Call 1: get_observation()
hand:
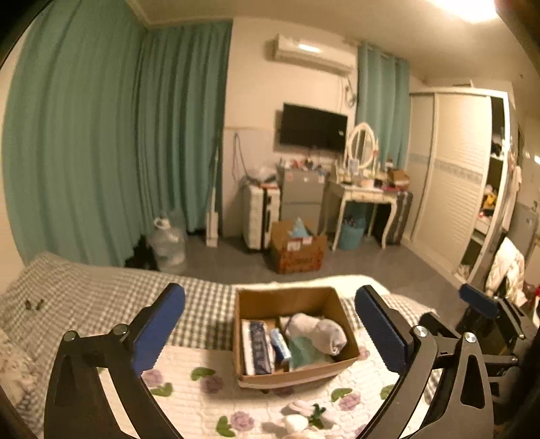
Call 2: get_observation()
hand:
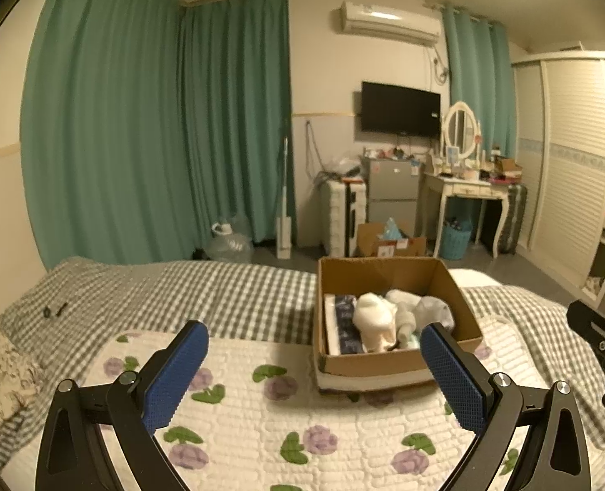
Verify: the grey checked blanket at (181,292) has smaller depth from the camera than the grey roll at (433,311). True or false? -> False
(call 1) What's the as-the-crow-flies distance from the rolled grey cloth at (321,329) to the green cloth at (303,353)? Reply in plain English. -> Looks like 6.5 cm.
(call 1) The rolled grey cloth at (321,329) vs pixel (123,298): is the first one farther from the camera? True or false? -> False
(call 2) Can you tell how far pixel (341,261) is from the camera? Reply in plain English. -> Roughly 41.1 cm.
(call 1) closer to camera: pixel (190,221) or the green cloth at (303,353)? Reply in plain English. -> The green cloth at (303,353), it seems.
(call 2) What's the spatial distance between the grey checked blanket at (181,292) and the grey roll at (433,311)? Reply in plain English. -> 47.7 cm
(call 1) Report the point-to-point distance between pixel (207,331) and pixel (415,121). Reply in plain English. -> Roughly 300.1 cm in a straight line.
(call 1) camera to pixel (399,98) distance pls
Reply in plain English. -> Estimated at 187.6 cm.
